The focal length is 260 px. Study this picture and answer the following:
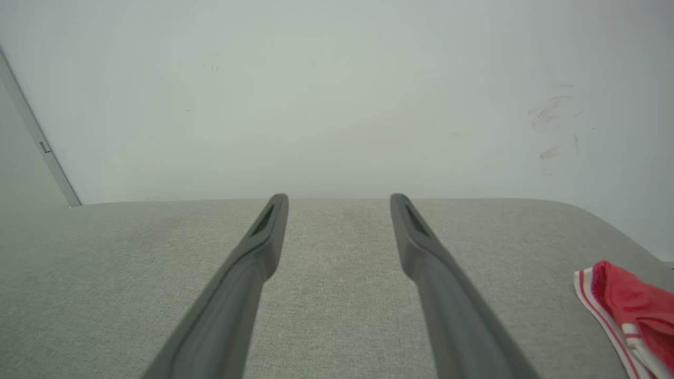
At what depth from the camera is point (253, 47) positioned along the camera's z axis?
562mm

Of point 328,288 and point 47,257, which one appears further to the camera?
point 47,257

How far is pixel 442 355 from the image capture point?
0.208 ft

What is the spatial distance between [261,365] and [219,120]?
590 mm

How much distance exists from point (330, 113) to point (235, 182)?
332 millimetres

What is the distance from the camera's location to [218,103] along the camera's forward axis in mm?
629

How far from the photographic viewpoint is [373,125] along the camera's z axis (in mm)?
595

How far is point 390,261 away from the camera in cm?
30.2

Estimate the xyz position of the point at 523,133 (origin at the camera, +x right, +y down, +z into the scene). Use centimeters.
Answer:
(40.8, -11.7, 55.2)

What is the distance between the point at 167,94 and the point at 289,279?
61.5 centimetres

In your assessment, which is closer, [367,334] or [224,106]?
[367,334]

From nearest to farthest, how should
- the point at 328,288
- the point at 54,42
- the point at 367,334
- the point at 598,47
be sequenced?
the point at 367,334
the point at 328,288
the point at 598,47
the point at 54,42

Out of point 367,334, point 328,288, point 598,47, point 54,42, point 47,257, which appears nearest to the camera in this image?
point 367,334

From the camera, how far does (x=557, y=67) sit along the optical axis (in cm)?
48.8

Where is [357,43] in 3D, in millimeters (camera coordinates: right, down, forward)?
(45, -297, 530)

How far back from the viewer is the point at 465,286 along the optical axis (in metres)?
0.068

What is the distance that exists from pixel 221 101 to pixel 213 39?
0.133m

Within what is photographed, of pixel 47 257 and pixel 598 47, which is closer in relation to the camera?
pixel 47 257

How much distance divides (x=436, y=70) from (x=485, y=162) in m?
0.238

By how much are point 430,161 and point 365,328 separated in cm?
47.0

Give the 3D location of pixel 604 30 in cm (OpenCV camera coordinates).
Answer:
(50.4, -29.5, 44.9)

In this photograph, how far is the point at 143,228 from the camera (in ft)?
1.393

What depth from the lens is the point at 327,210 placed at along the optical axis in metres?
0.438
